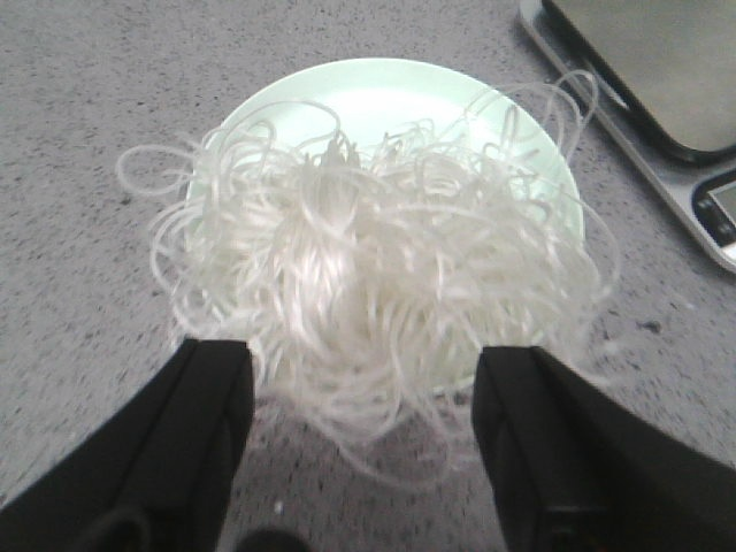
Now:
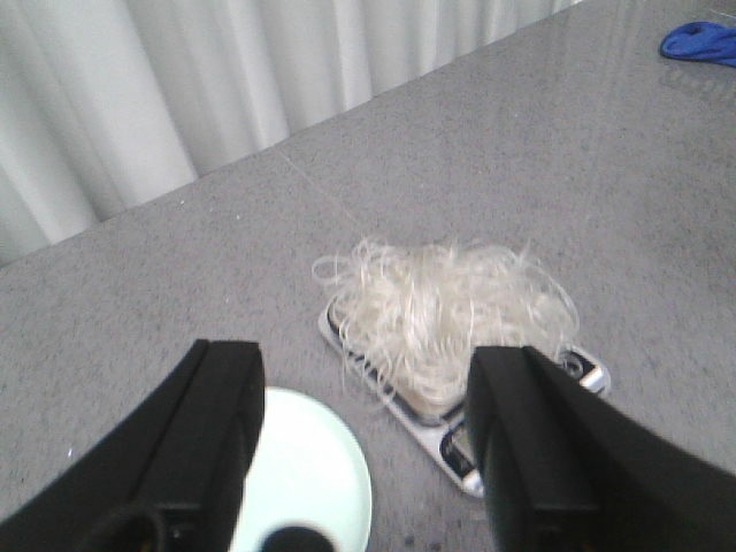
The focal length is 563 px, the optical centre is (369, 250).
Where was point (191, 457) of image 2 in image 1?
on the gripper
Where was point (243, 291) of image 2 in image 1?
out of view
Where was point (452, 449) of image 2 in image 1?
[712, 199]
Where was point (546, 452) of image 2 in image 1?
on the gripper
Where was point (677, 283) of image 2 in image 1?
out of view
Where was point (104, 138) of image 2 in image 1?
out of view
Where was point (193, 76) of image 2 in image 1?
out of view
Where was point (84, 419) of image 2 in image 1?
[178, 47]
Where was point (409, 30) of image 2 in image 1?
out of view
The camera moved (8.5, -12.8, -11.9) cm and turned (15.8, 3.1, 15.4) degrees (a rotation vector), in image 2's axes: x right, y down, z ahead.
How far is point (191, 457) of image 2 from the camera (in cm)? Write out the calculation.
Same point in image 1: it moves with the camera, so can't triangulate
Estimated depth ≈ 7.9 cm
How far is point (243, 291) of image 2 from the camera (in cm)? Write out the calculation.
Same point in image 1: out of view, so can't triangulate
Estimated depth ≈ 55.0 cm
